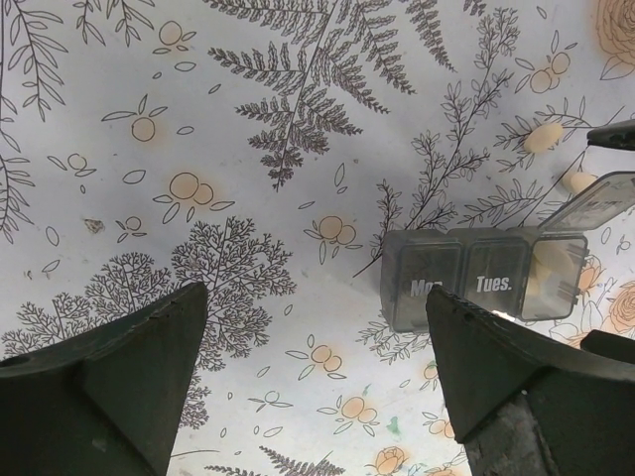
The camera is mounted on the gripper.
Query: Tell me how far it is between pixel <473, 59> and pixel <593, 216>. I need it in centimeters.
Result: approx. 7.7 centimeters
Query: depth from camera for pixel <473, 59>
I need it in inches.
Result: approx. 5.9 inches
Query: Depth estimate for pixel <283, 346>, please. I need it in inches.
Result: approx. 6.9 inches
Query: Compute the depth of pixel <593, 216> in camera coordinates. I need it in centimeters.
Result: approx. 14.8 centimeters
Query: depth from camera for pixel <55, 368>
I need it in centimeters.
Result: approx. 6.5 centimeters
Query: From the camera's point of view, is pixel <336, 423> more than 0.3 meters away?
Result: no
